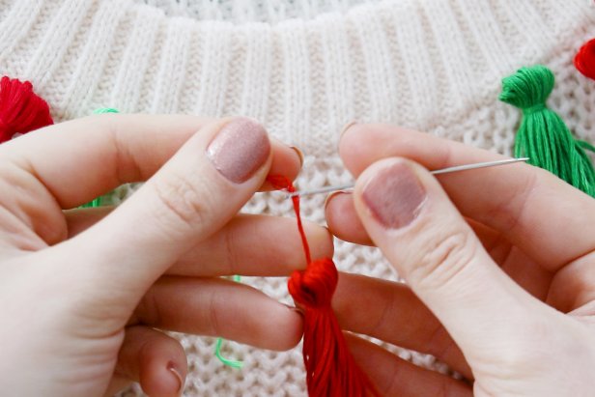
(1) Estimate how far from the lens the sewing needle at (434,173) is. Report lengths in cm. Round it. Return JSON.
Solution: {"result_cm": 21}
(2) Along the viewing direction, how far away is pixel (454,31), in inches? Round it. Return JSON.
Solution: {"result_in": 11}
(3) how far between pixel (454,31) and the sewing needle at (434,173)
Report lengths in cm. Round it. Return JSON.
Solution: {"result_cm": 7}
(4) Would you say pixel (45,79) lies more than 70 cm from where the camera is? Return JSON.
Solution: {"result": false}
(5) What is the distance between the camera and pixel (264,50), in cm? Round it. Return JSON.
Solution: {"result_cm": 27}
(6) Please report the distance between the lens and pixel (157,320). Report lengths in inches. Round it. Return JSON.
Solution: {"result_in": 9}
